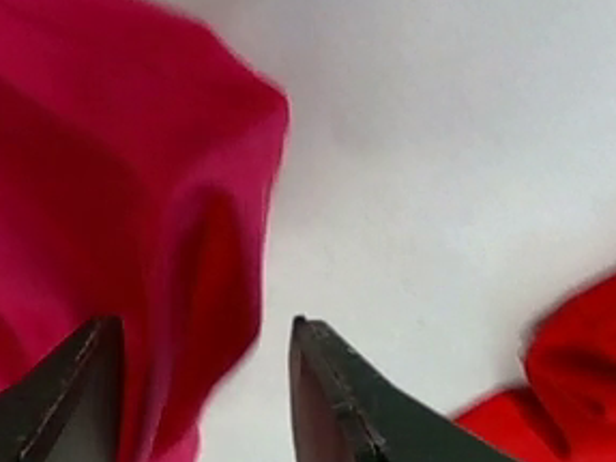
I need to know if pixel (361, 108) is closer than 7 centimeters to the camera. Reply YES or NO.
NO.
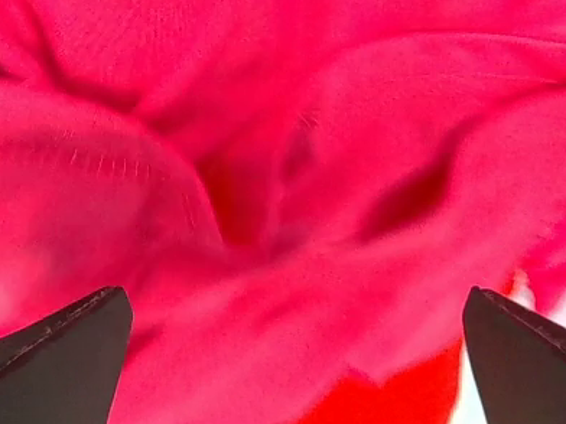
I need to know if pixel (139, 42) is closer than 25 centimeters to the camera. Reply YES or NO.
YES.
